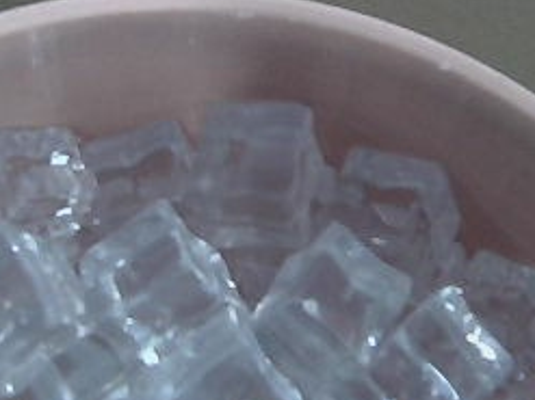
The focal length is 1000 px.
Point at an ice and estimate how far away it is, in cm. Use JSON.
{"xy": [258, 163], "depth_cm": 20.1}
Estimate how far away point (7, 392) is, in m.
0.189
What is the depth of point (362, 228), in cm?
19.9
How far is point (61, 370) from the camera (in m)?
0.189
